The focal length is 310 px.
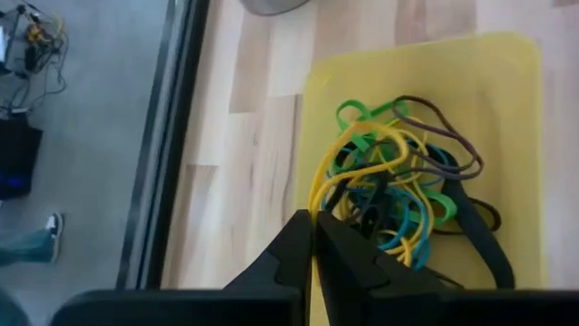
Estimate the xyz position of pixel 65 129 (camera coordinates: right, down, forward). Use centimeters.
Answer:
(-144.2, -21.4, 197.4)

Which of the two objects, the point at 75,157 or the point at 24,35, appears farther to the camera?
the point at 24,35

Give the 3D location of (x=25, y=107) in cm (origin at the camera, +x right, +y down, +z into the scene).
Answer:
(-194.5, -40.8, 226.0)

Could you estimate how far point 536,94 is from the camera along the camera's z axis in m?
0.209

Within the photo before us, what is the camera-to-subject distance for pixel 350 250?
75 millimetres

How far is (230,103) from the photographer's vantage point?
323 millimetres

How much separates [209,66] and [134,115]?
5.112ft

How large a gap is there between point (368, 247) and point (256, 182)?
0.714 feet

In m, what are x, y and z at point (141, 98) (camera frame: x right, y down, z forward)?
(-0.814, -0.352, 1.705)

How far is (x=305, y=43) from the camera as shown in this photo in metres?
0.299

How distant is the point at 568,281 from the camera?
0.594ft

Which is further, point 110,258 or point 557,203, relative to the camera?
point 110,258

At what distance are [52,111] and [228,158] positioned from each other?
238.1cm

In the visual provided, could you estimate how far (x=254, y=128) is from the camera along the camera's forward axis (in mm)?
302

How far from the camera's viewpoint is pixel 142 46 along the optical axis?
1804 millimetres

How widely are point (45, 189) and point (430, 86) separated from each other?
237.0cm

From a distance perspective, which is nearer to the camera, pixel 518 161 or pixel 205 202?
pixel 518 161

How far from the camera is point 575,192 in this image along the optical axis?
0.189 meters

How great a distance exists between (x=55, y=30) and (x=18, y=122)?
2.644ft

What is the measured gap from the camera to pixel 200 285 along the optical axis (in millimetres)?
289

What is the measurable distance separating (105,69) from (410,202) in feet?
7.187

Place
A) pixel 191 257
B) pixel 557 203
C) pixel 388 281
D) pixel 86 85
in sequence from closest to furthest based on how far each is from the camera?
1. pixel 388 281
2. pixel 557 203
3. pixel 191 257
4. pixel 86 85

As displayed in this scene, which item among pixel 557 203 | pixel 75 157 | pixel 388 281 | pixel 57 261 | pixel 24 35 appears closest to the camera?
pixel 388 281
